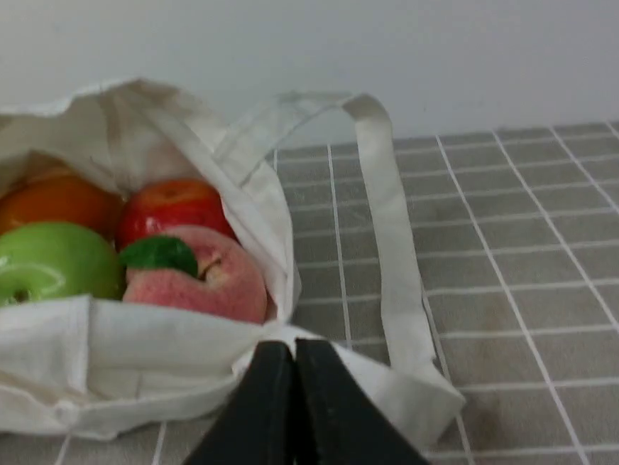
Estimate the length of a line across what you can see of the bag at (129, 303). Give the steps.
Real span ≈ 16.8 cm
Endpoints: (124, 81), (133, 427)
Span in pixels = sqrt((133 - 124)^2 + (427 - 81)^2) = 346 px
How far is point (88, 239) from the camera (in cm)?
31.6
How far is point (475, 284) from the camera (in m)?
0.368
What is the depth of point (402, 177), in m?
0.481
